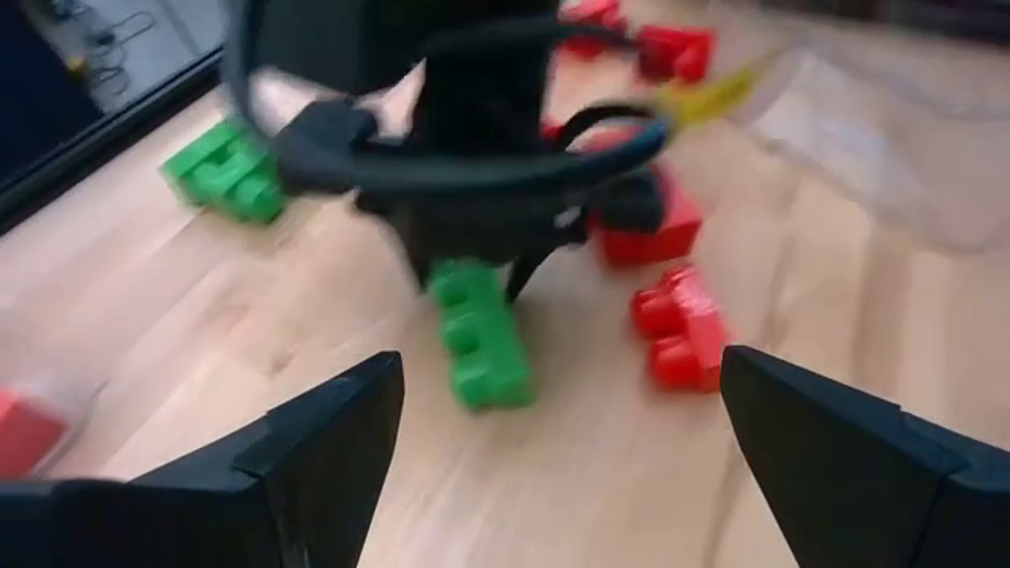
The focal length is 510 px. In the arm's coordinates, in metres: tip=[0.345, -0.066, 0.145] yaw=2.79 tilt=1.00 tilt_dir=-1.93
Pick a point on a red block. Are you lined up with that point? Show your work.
Red block: at (33, 431)
Where the gripper would land if lowered vertically: (524, 538)
Gap right in the image ≈ -0.247 m
Gap up in the image ≈ 0.045 m
Image right, in the arm's axes = (cos(yaw), sin(yaw)) = (cos(2.79), sin(2.79)) = (-0.939, 0.344)
Image up, in the arm's axes = (-sin(yaw), cos(yaw)) = (-0.344, -0.939)
Move = gap right · image right + gap up · image up = -0.247 · (-0.939, 0.344) + 0.045 · (-0.344, -0.939) = (0.216, -0.127) m
Goal = tip + move = (0.345, -0.066) + (0.216, -0.127) = (0.561, -0.193) m
Distance to move = √(0.216² + (-0.127)²) = 0.251 m
Lined up (within 0.02 m)? 0.251 ≥ 0.02, so no
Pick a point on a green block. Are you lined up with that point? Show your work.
Green block: at (482, 341)
Where the gripper would land if lowered vertically: (524, 538)
Gap right in the image ≈ -0.022 m
Gap up in the image ≈ 0.088 m
Image right, in the arm's axes = (cos(yaw), sin(yaw)) = (cos(2.79), sin(2.79)) = (-0.939, 0.344)
Image up, in the arm's axes = (-sin(yaw), cos(yaw)) = (-0.344, -0.939)
Move = gap right · image right + gap up · image up = -0.022 · (-0.939, 0.344) + 0.088 · (-0.344, -0.939) = (-0.010, -0.090) m
Goal = tip + move = (0.345, -0.066) + (-0.010, -0.090) = (0.335, -0.156) m
Distance to move = √((-0.010)² + (-0.090)²) = 0.091 m
Lined up (within 0.02 m)? 0.091 ≥ 0.02, so no
